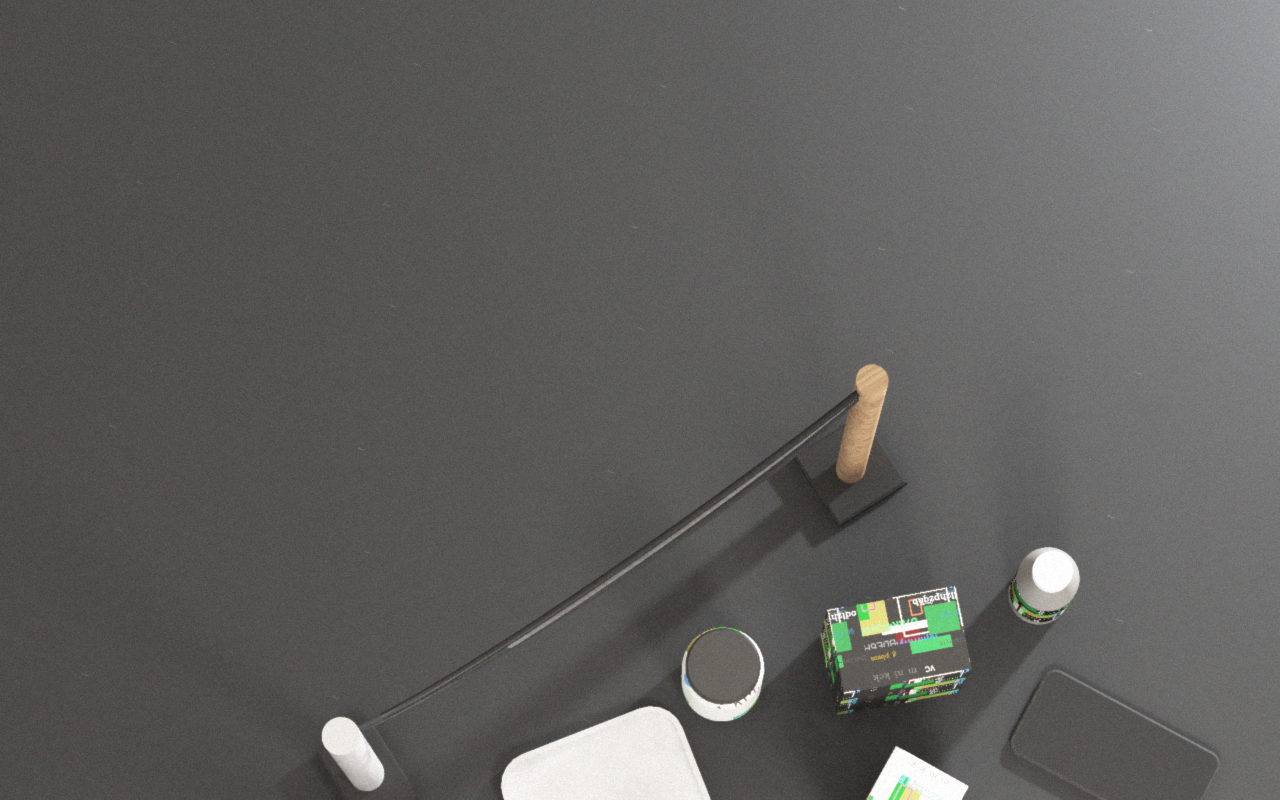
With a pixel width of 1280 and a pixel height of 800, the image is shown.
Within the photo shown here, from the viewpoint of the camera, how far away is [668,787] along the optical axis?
375.7 centimetres

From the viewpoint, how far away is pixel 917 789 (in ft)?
11.889

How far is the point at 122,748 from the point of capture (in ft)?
12.360

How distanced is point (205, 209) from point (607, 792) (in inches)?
22.41

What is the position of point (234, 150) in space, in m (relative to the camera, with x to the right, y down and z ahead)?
(-0.326, -0.201, 3.847)

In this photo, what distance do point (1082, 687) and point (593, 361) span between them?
46.6 cm

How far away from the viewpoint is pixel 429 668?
12.390ft

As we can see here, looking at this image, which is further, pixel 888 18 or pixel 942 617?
pixel 888 18

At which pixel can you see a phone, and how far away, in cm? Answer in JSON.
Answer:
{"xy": [1109, 746], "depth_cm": 375.5}

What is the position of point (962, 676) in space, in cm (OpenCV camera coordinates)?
(24.6, 21.1, 364.8)

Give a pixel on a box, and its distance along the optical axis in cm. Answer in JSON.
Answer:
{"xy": [895, 650], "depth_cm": 361.3}

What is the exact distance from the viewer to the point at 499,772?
3.763 meters

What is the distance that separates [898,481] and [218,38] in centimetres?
65.6

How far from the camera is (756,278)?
12.557 ft

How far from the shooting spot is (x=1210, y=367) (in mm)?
3813

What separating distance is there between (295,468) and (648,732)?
0.351 meters

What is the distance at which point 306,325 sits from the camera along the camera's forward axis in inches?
150.52
